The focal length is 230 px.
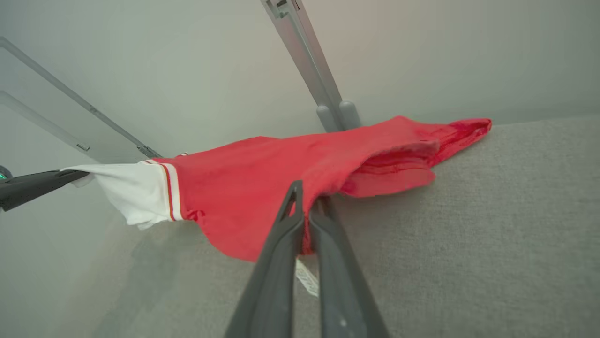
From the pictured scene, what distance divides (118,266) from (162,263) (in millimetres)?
121

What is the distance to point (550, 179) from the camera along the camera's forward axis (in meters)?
0.200

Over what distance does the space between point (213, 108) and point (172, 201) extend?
20.84 inches

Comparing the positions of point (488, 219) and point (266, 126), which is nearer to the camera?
point (488, 219)

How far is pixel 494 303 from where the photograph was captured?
0.162 metres

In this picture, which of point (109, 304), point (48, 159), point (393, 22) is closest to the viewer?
point (109, 304)

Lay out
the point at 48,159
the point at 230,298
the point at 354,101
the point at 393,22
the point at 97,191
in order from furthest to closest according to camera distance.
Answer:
the point at 97,191 → the point at 48,159 → the point at 354,101 → the point at 393,22 → the point at 230,298

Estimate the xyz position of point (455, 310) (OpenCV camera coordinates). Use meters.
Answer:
(0.116, 0.105, 0.169)

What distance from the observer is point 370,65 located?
1.598ft

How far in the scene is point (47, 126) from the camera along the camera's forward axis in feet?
2.488

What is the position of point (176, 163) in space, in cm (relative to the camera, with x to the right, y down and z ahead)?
(-17.6, -0.8, 32.6)

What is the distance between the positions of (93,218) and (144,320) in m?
0.796

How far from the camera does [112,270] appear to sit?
39.3 cm

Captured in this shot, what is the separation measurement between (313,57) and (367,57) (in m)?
0.117

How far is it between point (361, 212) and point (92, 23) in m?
0.871

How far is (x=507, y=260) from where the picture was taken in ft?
0.573

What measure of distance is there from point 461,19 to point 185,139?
3.180 ft

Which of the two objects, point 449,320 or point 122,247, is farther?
point 122,247

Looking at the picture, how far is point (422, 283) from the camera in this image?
18.9cm

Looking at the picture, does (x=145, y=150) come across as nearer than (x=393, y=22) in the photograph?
No

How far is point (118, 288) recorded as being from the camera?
354 millimetres

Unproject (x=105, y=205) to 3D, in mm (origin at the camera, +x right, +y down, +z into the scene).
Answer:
(-755, 138, 873)

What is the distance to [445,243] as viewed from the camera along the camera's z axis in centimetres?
20.1
